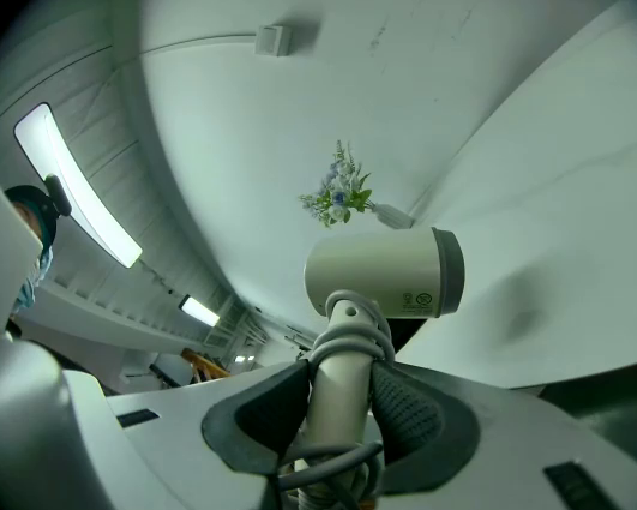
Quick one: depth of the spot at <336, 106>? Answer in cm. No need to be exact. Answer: roughly 46 cm
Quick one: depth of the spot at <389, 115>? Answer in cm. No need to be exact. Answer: roughly 41 cm
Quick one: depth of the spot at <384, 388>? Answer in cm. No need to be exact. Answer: roughly 8 cm
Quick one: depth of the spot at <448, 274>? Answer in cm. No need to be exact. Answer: roughly 11 cm
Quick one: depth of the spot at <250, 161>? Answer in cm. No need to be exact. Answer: roughly 76 cm
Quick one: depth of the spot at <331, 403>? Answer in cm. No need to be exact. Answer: roughly 8 cm
